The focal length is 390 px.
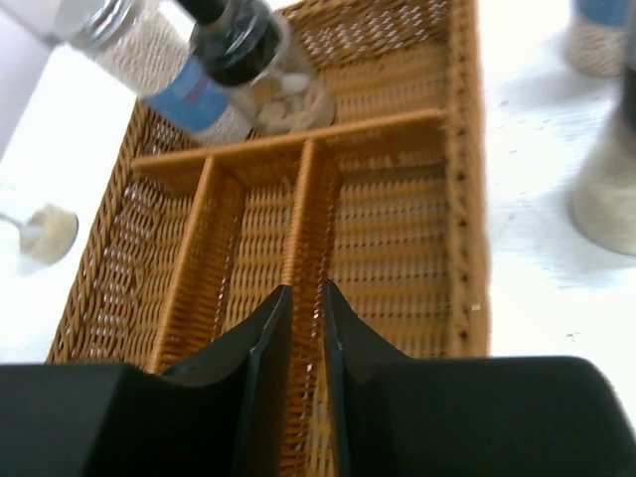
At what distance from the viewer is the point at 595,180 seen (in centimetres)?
18.7

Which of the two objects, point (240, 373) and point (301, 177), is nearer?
point (240, 373)

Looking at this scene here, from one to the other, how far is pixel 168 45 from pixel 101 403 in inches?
11.49

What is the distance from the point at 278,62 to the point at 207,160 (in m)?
0.09

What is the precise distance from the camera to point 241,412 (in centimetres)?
5.8

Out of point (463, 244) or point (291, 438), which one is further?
point (291, 438)

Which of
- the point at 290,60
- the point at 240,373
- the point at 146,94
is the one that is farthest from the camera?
the point at 146,94

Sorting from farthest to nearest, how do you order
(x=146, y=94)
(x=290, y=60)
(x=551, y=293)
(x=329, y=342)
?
(x=146, y=94), (x=290, y=60), (x=551, y=293), (x=329, y=342)

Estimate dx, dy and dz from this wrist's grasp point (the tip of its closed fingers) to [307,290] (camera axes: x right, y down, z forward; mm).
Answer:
(-2, 11, 91)

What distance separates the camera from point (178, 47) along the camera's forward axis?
27.5cm

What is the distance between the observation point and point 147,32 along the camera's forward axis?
9.96 inches

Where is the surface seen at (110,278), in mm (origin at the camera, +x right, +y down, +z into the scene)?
(-170, 30, 315)

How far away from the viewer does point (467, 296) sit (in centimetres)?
17.6

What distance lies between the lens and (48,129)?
1.826 feet

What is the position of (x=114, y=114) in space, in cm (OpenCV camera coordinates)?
(-25.9, -16.1, 49.0)

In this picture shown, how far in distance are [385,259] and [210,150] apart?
0.15 metres

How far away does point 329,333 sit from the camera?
0.312 ft

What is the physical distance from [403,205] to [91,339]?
0.26m

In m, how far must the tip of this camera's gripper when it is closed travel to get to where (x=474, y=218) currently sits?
0.09

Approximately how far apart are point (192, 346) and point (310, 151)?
0.503 ft

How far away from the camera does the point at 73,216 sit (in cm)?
43.8

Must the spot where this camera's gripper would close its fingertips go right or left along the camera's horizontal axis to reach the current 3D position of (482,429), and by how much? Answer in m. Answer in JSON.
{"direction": "right", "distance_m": 0.018}

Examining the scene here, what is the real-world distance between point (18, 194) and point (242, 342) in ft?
1.37

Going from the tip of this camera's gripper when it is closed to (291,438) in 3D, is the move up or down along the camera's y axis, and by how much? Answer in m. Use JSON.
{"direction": "down", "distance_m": 0.091}

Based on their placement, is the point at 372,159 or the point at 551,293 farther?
the point at 372,159

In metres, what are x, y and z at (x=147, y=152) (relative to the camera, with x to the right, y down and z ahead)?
(-0.155, -0.081, 0.351)

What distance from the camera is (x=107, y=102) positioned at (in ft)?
1.67
